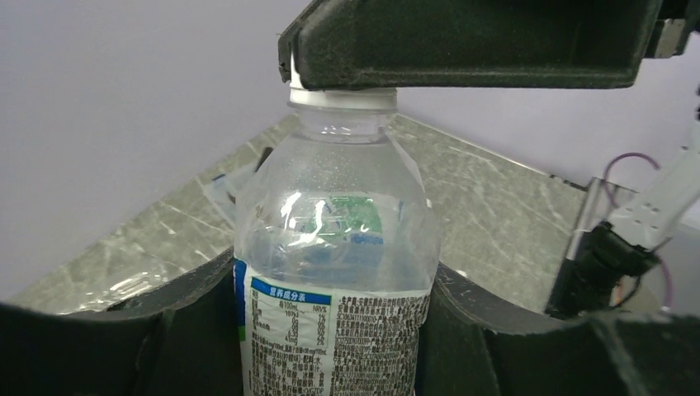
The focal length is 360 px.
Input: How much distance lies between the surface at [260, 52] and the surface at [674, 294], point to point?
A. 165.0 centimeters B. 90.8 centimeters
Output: B.
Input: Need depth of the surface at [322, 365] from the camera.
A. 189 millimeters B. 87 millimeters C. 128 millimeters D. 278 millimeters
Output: B.
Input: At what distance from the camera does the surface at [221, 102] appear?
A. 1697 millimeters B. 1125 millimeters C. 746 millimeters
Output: C.
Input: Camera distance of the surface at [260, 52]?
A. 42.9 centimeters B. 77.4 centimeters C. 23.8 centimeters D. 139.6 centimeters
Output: B.
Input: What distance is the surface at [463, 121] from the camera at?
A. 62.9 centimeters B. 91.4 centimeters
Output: B.
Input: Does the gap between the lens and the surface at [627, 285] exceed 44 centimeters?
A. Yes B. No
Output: A.
